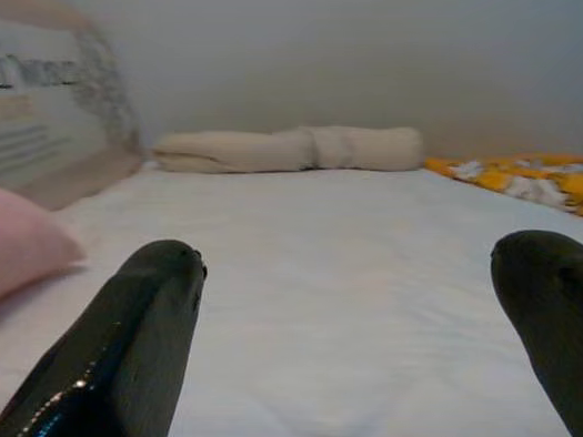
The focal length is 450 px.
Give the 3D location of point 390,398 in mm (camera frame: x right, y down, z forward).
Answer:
(88, 162, 394)

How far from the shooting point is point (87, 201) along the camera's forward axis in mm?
1044

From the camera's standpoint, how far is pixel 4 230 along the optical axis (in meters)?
0.53

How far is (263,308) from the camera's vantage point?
54.5 centimetres

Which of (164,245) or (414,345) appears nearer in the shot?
(164,245)

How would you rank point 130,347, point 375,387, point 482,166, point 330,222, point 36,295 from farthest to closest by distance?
point 482,166 > point 330,222 > point 36,295 > point 375,387 > point 130,347

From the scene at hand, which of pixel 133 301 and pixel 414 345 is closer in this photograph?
pixel 133 301

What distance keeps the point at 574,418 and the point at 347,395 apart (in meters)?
0.35

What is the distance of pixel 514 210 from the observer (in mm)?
968

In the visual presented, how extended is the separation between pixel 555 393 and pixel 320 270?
57.8 centimetres

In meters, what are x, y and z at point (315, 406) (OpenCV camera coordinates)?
(0.021, 0.165, 0.390)

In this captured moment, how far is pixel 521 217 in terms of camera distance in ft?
2.99

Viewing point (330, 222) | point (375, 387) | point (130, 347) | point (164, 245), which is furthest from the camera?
point (330, 222)

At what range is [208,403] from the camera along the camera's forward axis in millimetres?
393

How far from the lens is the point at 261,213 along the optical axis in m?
0.94

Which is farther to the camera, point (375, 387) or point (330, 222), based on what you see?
point (330, 222)

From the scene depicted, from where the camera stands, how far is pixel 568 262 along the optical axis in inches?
2.97

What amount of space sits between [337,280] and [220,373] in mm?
242

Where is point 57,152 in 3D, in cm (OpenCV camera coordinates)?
(-55.7, -15.7, 110.6)

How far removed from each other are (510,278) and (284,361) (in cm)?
37.6

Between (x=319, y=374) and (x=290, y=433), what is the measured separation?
0.07 metres

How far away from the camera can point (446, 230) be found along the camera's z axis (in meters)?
0.84

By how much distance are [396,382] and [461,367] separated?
6.9 centimetres
